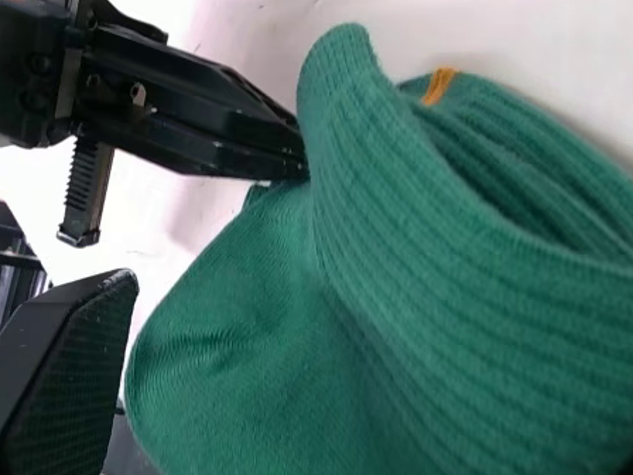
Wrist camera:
The distance from the camera to the spot at pixel [74, 74] is 14.7 cm.
The spot at pixel [192, 38] is farther from the camera than the spot at pixel [327, 12] by 7.0 cm.
Seen from the camera, of the spot at pixel [348, 448] and the spot at pixel [164, 130] the further one is the spot at pixel [164, 130].
